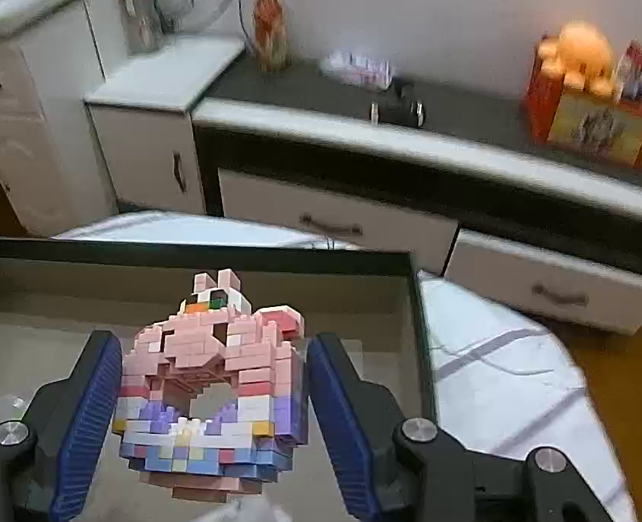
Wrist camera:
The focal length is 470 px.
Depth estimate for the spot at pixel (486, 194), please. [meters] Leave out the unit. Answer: 0.940
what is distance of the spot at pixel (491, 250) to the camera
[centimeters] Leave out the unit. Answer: 97.6
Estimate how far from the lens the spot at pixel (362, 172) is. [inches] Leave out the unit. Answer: 38.6
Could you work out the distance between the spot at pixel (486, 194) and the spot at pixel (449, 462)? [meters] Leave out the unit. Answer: 0.940
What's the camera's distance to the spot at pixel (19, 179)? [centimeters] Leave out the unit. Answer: 105.3
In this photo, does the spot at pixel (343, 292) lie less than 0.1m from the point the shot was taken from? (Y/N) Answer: N
